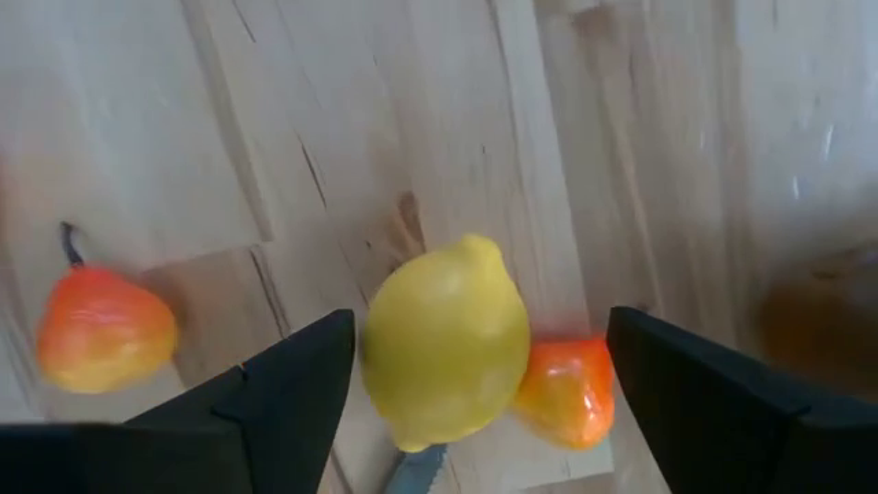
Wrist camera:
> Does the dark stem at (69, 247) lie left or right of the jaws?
Left.
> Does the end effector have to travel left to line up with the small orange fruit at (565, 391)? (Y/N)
N.
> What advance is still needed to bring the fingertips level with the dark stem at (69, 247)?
Approximately 3.2cm.
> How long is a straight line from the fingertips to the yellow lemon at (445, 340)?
Approximately 1.3cm.
